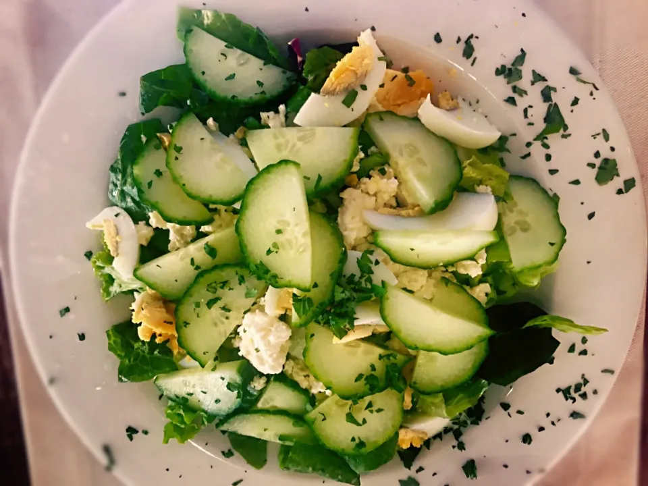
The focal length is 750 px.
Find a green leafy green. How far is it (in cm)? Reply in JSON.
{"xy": [231, 34], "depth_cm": 29.5}
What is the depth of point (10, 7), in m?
0.344
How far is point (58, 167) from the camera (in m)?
0.304
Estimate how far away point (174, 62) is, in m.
0.303
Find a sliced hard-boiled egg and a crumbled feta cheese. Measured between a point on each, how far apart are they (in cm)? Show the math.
Sliced hard-boiled egg: pixel (446, 218), depth ≈ 29.3 cm
Crumbled feta cheese: pixel (264, 341), depth ≈ 29.1 cm
Gap across the image ≈ 8.5 cm
Depth gap = 29.3 − 29.1 = 0.2 cm
Total distance = √(gap across the image² + depth gap²) = √(8.5² + 0.2²) = 8.5 cm
